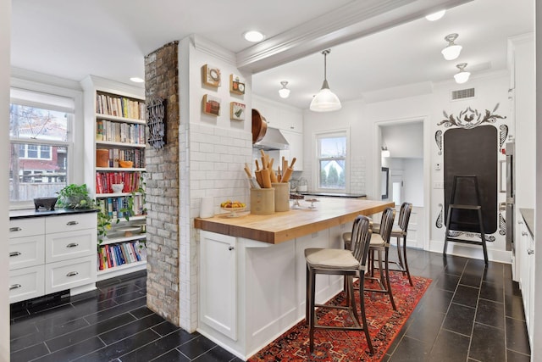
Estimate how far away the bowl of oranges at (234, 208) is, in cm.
237.9
